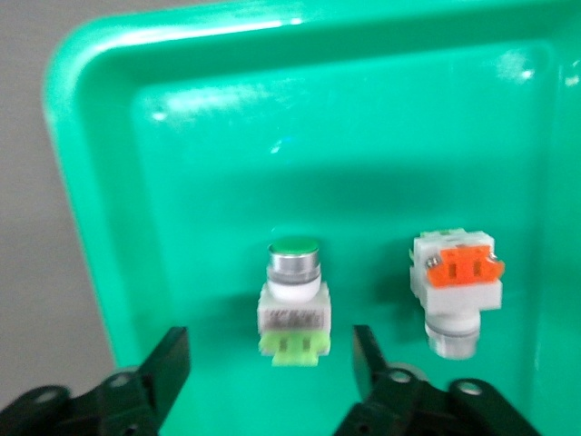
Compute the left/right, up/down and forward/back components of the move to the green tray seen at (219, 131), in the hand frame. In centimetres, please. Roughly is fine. Left 3 cm / up 11 cm / forward 3 cm.
